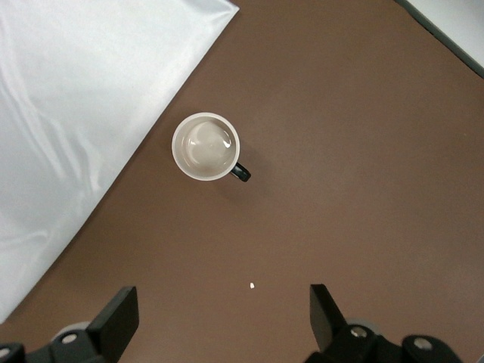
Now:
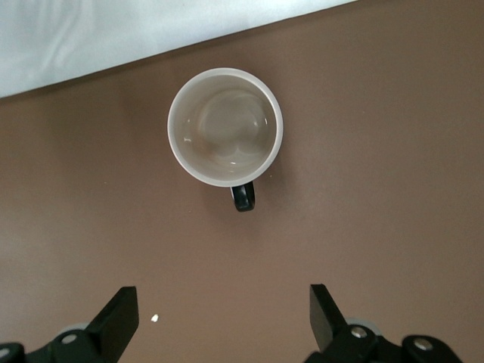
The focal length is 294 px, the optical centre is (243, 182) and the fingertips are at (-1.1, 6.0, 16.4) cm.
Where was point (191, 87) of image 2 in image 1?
[175, 140]
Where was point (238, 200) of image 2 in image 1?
[239, 175]
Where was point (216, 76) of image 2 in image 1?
[181, 127]
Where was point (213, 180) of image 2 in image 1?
[218, 175]
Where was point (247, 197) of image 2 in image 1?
[243, 170]
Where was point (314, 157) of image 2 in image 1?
[261, 127]
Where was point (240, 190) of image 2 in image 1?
[236, 169]
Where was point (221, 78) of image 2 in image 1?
[184, 127]
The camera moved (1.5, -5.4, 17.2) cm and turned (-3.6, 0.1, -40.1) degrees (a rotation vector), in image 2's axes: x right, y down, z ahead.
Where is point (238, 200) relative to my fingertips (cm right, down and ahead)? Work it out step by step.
In image 1: (239, 175)
Lens distortion: small
Corrected for the turn = (239, 175) rotated by (3.6, -0.1, 40.1) degrees = (250, 157)
Disparity in y = 157 - 200 = -43 px
Pixels from centre = 157 - 182 = -25 px
Depth = (focal length · move down - pixels from centre · move ahead) / disparity = (294 · (-5.4) - (-25) · 17.2) / (-43) = (-1587.6 - (-430)) / (-43) = -1157.6 / (-43) = 26.9 cm
Right of the camera = (x - centre x) · depth / focal length = (238 - 243) · 26.9 / 294 = -0.5 cm
Down from the camera = (y - centre y) · depth / focal length = (200 - 182) · 26.9 / 294 = 1.6 cm
From the fingertips = (right, down, depth) - fingertips = (-0.5, 1.6, 26.9) - (-1.1, 6.0, 16.4) = (0.6, -4.4, 10.5) cm
Would closing now pinch that exact spot? no
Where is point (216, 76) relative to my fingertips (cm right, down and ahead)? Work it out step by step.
In image 1: (181, 127)
Lens distortion: small
Corrected for the turn = (181, 127) rotated by (3.6, -0.1, 40.1) degrees = (237, 81)
Disparity in x = 237 - 216 = 21 px
Pixels from centre = 237 - 243 = -6 px
Depth = (focal length · move right - pixels from centre · move ahead) / disparity = (294 · 1.5 - (-6) · 17.2) / 21 = (441 - (-103.2)) / 21 = 544.2 / 21 = 25.9 cm
Right of the camera ≈ -2.4 cm
Down from the camera ≈ -9.5 cm
From the fingertips = (right, down, depth) - fingertips = (-2.4, -9.5, 25.9) - (-1.1, 6.0, 16.4) = (-1.3, -15.5, 9.5) cm
Would closing now pinch that exact spot? no
